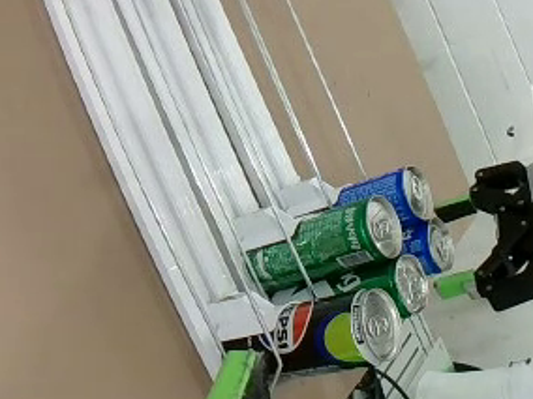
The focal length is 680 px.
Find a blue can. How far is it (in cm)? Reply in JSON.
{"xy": [423, 240], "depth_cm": 59.0}
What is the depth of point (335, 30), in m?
0.88
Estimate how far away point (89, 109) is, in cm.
48.9
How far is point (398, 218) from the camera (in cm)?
58.2
